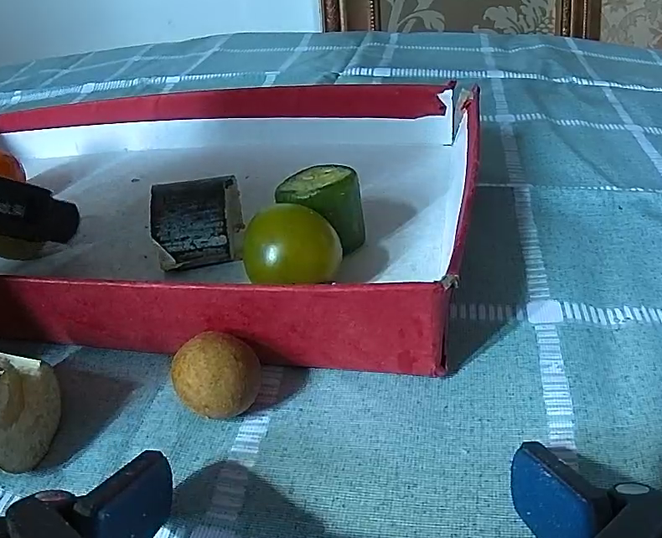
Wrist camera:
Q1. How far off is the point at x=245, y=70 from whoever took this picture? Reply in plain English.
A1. Close to 52.5 centimetres.

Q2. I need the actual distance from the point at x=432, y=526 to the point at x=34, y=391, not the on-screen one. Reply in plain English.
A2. Just about 11.7 centimetres.

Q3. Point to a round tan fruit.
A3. x=215, y=375

